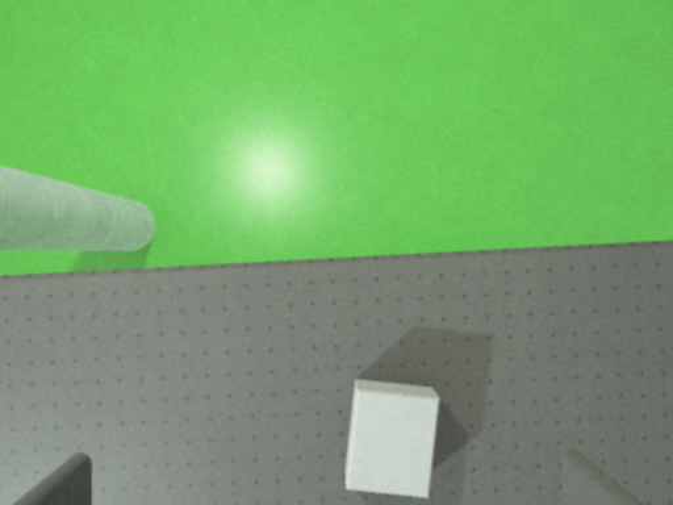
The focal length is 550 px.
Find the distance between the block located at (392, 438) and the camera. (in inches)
7.9in.
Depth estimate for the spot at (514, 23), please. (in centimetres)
98.4cm.
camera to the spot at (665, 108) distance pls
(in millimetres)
986mm.
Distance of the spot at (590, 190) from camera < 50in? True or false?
True.
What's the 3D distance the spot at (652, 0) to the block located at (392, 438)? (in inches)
42.8in.
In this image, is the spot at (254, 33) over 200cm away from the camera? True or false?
False.
